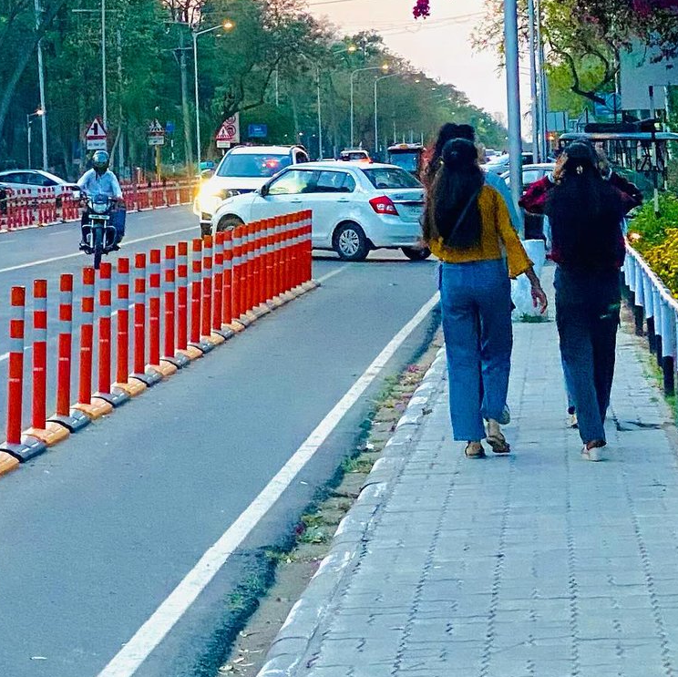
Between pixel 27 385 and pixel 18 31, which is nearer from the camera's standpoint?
pixel 27 385

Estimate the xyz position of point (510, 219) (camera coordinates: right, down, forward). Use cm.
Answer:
(97, -67, 1131)

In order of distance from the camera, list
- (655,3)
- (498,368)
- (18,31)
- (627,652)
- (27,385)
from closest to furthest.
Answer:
(627,652)
(498,368)
(27,385)
(655,3)
(18,31)

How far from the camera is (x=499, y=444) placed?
1157 cm

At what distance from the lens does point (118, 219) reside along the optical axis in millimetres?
30817

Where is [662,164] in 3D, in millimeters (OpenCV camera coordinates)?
(6081, -3277, 37707)

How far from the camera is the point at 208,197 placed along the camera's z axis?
37617 mm

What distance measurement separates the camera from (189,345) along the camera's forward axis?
1834 centimetres

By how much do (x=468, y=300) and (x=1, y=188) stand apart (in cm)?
4976

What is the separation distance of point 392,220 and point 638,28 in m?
8.02

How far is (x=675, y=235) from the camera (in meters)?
18.6

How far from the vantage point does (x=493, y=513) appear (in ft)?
31.9

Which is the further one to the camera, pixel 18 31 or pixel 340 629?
pixel 18 31

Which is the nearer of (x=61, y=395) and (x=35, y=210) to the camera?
(x=61, y=395)

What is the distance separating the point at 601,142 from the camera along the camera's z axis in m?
36.5

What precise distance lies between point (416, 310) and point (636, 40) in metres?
9.18

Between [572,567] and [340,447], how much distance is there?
4629mm

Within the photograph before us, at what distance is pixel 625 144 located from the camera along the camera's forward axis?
42.4m

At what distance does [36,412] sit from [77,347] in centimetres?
635

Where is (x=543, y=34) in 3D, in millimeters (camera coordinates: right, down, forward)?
(5470, -8138, 53549)

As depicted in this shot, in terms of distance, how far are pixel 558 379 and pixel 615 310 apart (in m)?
3.87

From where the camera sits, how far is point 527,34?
55923 millimetres

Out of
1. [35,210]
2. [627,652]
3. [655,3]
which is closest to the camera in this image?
[627,652]
